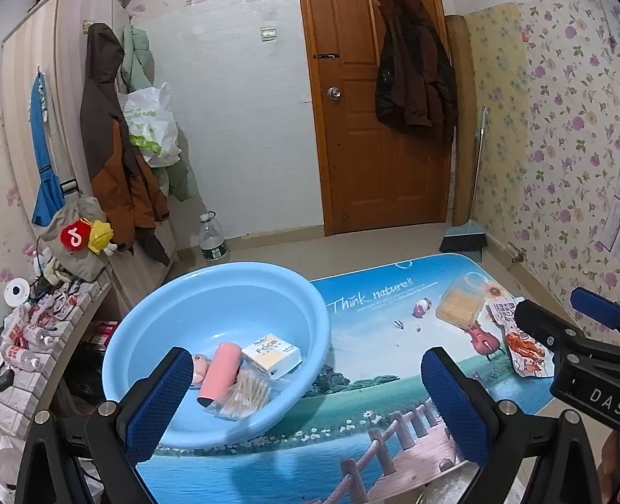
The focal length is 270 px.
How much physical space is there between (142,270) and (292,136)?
1.087 meters

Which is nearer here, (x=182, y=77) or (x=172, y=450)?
(x=172, y=450)

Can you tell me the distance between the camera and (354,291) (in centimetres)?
44.4

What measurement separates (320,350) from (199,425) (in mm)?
176

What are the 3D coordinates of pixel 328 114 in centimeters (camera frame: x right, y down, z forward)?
(10.6, -78.8, 141.5)

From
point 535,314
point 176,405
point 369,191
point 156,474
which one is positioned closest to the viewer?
point 176,405

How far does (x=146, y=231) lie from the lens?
998 mm

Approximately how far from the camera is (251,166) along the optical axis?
1.529m

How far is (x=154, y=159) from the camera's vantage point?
954 mm

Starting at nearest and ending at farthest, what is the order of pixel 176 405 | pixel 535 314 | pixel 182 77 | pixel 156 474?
pixel 176 405
pixel 535 314
pixel 156 474
pixel 182 77

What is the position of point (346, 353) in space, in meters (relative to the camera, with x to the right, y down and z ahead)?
(0.047, 0.130, 0.331)

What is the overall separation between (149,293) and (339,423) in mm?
1310

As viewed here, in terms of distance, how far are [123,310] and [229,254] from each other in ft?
2.695

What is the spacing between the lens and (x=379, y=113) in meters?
1.405

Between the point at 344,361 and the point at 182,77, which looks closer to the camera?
the point at 344,361

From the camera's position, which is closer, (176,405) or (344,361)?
(176,405)

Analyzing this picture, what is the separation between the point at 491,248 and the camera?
141.4cm

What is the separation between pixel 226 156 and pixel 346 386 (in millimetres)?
1484

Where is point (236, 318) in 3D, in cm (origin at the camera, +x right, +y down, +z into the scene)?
(-10.3, 9.2, 36.5)

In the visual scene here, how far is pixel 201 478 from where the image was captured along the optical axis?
189mm

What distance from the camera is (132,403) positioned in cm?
6.3

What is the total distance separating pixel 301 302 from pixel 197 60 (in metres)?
1.539

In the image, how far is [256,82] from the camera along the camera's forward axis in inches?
50.32
